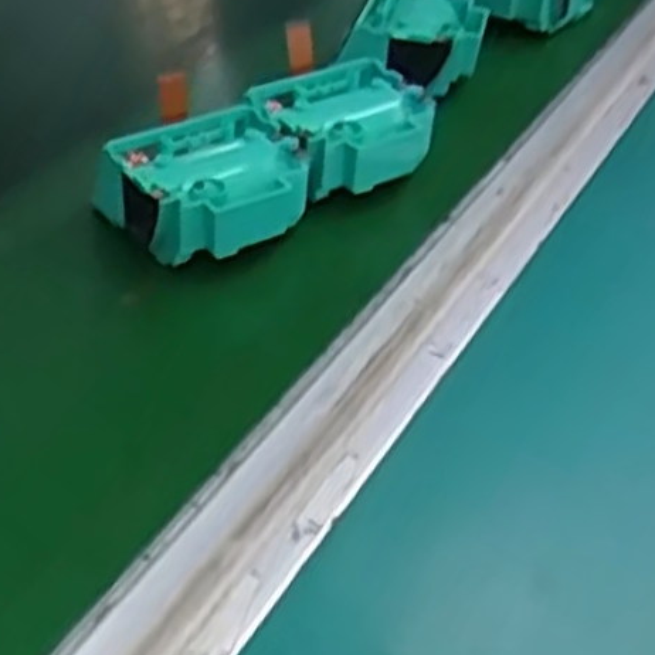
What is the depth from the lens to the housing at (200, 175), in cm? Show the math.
Edge pixels: (99, 213), (307, 155)
Actual size across the line of sight ≈ 9.1 cm
Size in pixels = √((307 - 99)² + (213 - 155)²) = 216 px
Focal length ≈ 1110 px
Depth = focal length × actual size / size in pixels = 1110 × 9.1 / 216 = 46.8 cm
